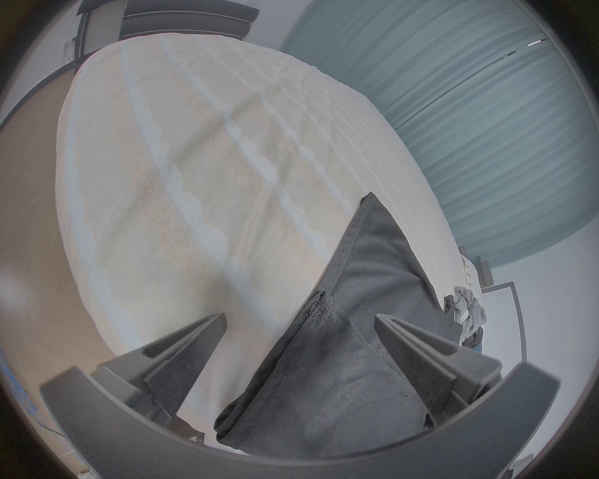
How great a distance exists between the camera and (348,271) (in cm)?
15.4

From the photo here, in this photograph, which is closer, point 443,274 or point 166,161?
point 166,161

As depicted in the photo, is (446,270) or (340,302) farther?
(446,270)

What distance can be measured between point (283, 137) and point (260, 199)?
102mm

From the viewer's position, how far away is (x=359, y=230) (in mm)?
185

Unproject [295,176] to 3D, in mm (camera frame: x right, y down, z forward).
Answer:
(-4, -67, 163)

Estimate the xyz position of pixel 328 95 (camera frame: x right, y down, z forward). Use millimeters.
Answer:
(79, -395, 346)

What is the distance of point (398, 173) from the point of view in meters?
0.42

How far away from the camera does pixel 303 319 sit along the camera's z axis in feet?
0.37

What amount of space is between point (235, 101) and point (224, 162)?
10.1cm

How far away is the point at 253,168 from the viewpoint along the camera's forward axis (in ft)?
0.45

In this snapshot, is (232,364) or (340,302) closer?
(232,364)

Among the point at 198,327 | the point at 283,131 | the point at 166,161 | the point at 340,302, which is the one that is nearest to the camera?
the point at 198,327

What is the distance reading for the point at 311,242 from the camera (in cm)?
14.7

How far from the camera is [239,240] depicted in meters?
0.11

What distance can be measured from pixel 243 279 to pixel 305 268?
2.08 inches

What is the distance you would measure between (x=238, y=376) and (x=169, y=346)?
55mm

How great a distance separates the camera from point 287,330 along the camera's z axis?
10.6 cm

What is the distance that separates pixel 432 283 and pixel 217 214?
1.485 ft

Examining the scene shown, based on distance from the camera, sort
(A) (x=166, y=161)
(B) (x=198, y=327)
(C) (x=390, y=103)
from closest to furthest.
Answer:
(B) (x=198, y=327)
(A) (x=166, y=161)
(C) (x=390, y=103)

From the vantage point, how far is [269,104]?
0.594 ft

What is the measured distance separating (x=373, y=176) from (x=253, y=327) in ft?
1.03

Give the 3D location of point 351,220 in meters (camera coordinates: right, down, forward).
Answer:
(0.064, -0.023, 0.192)
